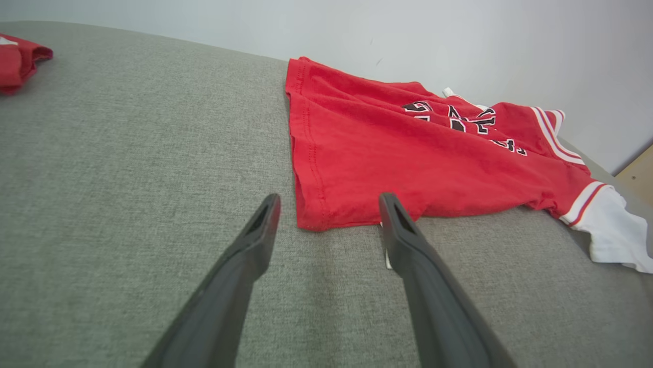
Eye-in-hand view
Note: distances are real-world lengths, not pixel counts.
pixel x=175, y=83 / pixel x=496, y=33 distance - 70.6 centimeters
farthest of pixel x=468, y=164 and pixel x=267, y=127 - pixel x=468, y=164
pixel x=59, y=204 camera distance - 12.7 centimeters
pixel x=456, y=253 to pixel x=348, y=211 dist - 8.9 centimeters
depth to pixel x=496, y=33 - 58.2 centimeters
pixel x=348, y=211 camera distance - 16.8 centimeters
depth at pixel x=175, y=83 - 23.2 centimeters
pixel x=456, y=253 camera range - 18.2 centimeters
